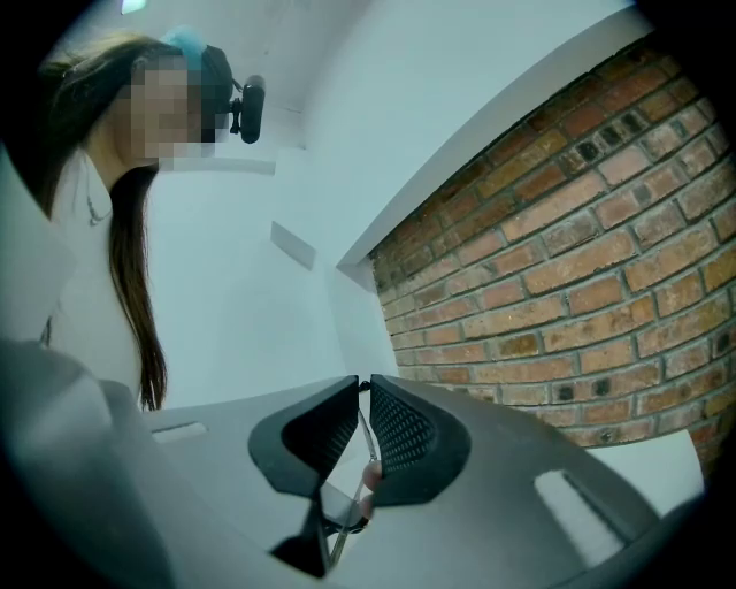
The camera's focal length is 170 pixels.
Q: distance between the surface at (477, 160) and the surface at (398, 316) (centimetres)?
53.6 cm.
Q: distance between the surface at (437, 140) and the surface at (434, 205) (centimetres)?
20.8 cm.
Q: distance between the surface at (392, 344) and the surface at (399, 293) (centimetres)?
20.6 cm.
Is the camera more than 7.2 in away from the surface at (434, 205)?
Yes.
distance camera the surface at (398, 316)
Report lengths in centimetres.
62.2 cm.
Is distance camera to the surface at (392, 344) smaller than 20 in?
No.
